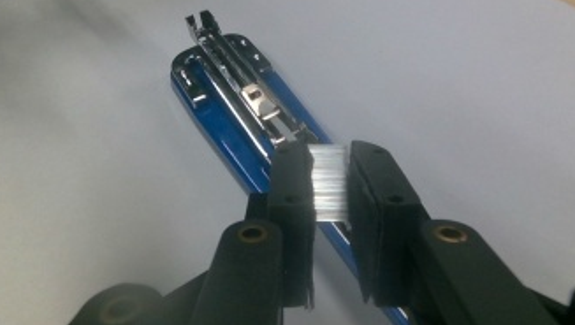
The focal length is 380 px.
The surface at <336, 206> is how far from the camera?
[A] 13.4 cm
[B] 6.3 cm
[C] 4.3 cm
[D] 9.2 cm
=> [D] 9.2 cm
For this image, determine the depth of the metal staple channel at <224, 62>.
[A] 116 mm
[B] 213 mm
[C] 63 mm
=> [B] 213 mm
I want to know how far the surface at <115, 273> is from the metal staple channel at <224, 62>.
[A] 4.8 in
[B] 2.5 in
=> [A] 4.8 in
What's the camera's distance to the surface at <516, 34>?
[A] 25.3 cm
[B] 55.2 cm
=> [A] 25.3 cm
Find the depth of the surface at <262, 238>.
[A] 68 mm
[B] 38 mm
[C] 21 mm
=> [A] 68 mm
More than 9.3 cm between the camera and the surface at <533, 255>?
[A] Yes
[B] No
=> [A] Yes
